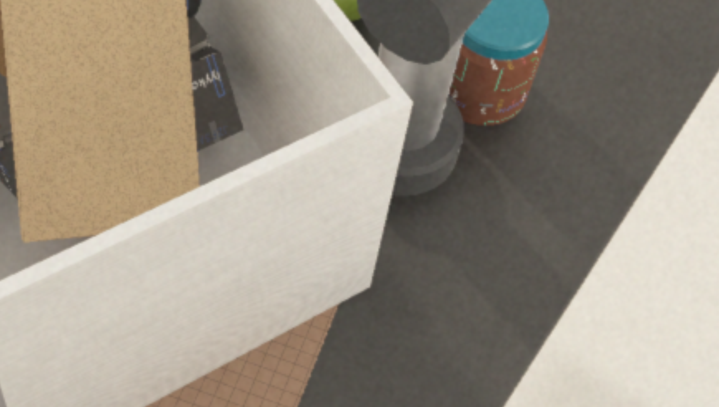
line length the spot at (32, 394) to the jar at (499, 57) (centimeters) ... 40.3
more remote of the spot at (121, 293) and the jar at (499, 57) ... jar at (499, 57)
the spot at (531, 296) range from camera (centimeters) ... 92.5
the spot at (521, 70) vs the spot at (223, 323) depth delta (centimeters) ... 12.4
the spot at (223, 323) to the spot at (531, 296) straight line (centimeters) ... 23.5
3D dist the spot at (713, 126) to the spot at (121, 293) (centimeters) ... 155.1
